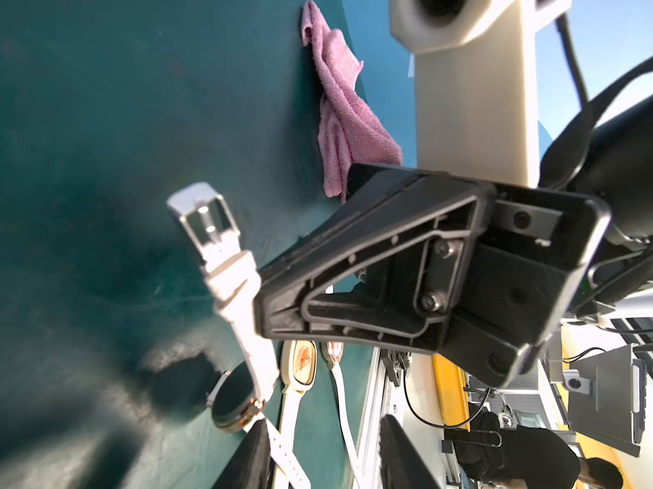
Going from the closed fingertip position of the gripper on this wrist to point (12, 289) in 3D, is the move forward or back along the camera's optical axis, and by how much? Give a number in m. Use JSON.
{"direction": "back", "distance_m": 0.021}

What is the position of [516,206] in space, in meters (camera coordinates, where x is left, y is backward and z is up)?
(-0.068, -0.099, 0.012)

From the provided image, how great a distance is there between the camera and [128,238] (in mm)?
99

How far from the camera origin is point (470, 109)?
0.337 ft

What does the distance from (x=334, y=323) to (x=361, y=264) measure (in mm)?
22

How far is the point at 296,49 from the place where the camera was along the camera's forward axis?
0.267m

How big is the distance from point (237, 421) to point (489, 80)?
0.468 feet

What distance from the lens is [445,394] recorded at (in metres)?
0.728

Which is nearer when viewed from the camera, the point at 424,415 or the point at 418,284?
the point at 418,284

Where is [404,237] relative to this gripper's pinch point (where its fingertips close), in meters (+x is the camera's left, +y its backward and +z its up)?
(-0.027, -0.005, 0.059)

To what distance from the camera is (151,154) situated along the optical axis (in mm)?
114

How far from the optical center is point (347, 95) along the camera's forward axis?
0.270 m

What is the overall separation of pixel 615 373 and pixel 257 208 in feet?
2.544

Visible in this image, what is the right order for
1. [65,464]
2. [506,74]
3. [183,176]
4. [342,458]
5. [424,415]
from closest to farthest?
[65,464], [506,74], [183,176], [342,458], [424,415]

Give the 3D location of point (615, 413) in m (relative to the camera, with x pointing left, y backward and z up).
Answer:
(-0.569, -0.515, -0.310)

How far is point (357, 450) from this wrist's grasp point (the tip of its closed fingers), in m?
0.186

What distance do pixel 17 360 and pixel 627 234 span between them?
240mm

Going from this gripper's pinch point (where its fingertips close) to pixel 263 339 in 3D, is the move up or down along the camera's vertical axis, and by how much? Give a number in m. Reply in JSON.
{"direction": "up", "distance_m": 0.028}

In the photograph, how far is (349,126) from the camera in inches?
10.04

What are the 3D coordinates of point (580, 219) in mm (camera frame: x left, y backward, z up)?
(-84, -91, 7)

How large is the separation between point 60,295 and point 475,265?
14.0 cm

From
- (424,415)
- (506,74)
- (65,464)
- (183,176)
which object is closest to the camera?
(65,464)

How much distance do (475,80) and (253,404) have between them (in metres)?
0.135

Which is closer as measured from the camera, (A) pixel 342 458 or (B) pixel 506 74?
(B) pixel 506 74

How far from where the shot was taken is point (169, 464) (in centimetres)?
9.4

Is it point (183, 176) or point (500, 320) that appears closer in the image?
point (500, 320)

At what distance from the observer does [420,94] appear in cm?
11.4
